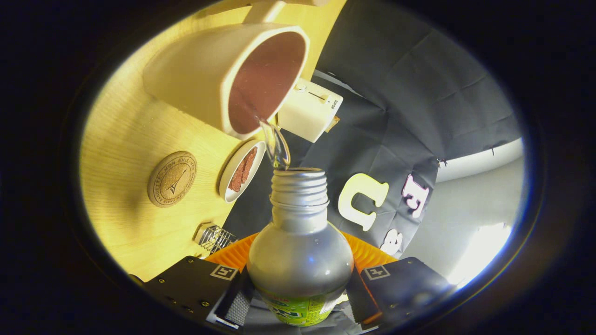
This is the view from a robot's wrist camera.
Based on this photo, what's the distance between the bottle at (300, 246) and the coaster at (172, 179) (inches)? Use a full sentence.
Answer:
From the bottle at (300, 246) to the coaster at (172, 179) it is 6.4 inches.
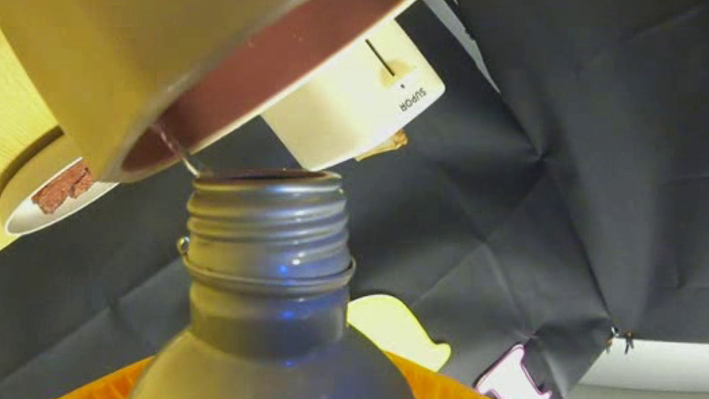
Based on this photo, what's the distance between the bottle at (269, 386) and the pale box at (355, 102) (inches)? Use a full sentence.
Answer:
From the bottle at (269, 386) to the pale box at (355, 102) it is 13.5 inches.
